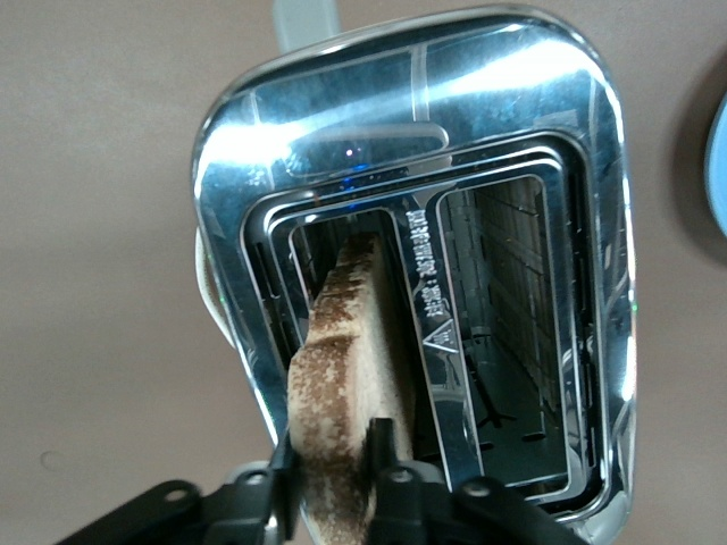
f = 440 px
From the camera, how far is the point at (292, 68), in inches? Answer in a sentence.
The depth of the point at (292, 68) is 5.5 inches.
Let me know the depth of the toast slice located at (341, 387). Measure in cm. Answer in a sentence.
The toast slice located at (341, 387) lies at roughly 13.2 centimetres from the camera.
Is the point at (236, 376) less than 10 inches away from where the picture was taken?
No.
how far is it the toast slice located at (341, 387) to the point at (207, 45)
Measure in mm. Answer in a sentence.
The distance separating the toast slice located at (341, 387) and the point at (207, 45) is roughly 271 millimetres.
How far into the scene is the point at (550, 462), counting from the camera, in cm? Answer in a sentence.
Relative to the camera, the point at (550, 462) sits at a depth of 19.8 centimetres.
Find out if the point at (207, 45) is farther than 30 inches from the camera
No.
